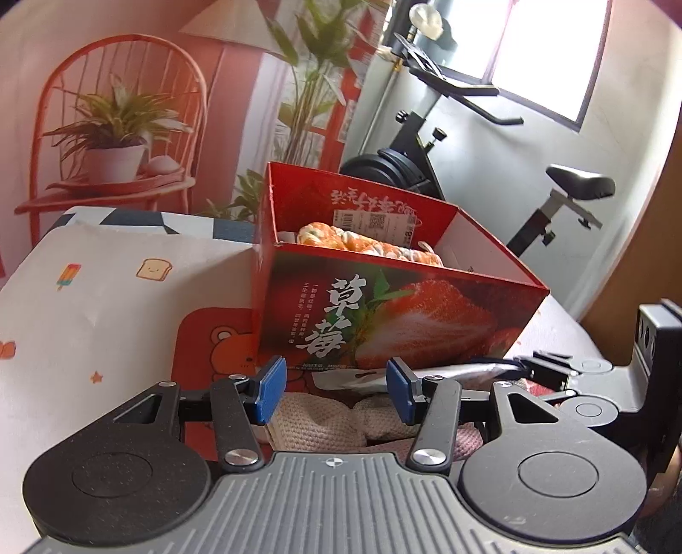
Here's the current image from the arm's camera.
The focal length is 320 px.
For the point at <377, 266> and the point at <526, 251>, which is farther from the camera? the point at <526, 251>
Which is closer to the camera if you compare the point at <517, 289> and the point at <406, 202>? the point at <517, 289>
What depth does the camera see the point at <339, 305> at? 0.248m
